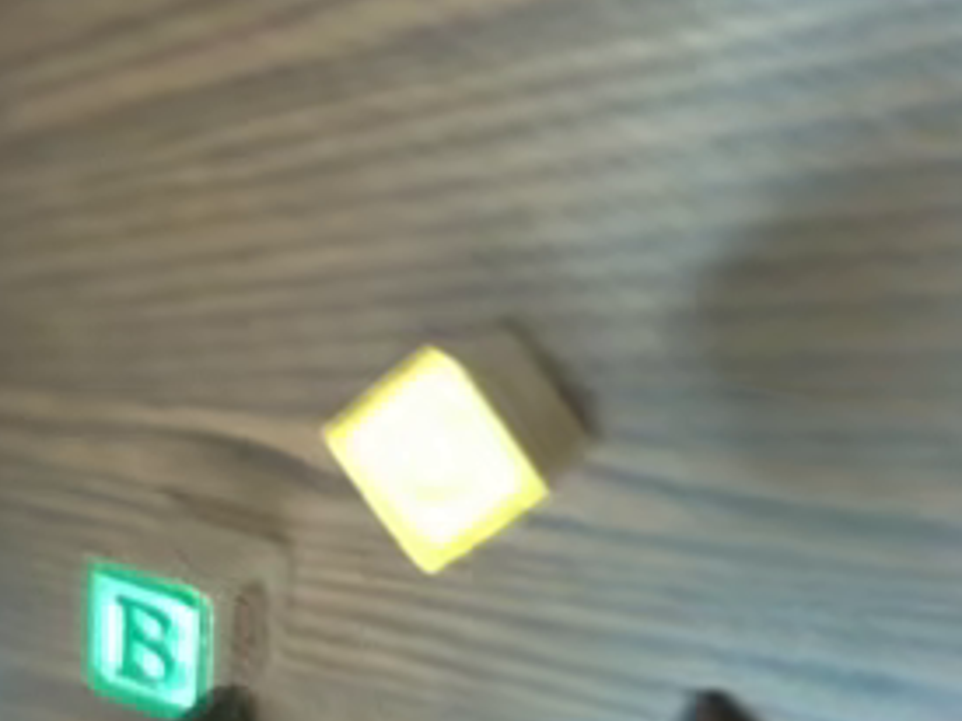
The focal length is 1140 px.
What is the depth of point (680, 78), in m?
0.20
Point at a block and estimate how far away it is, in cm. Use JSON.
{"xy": [460, 439], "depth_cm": 19.3}
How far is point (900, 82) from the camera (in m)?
0.18
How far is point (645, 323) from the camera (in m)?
0.21
